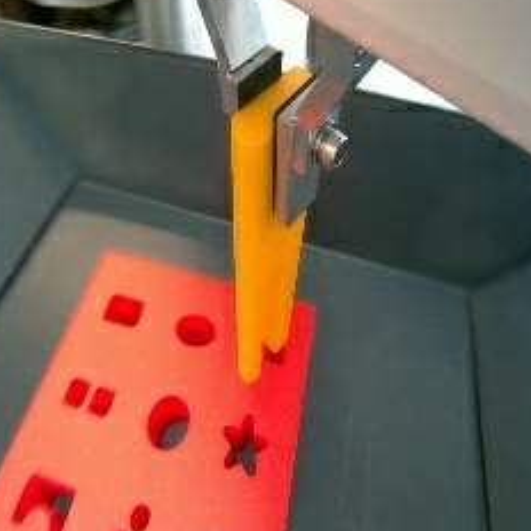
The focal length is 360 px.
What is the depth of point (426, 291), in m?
0.420
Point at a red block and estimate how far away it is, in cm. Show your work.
Location: (143, 433)
Opposite edges: (34, 400), (295, 436)
Size in pixels = √((295 - 34)² + (436 - 400)²) = 263 px
Actual size ≈ 22.6 cm
Depth = focal length × actual size / size in pixels = 360 × 22.6 / 263 = 30.9 cm
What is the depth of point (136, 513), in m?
0.270
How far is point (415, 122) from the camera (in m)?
0.353
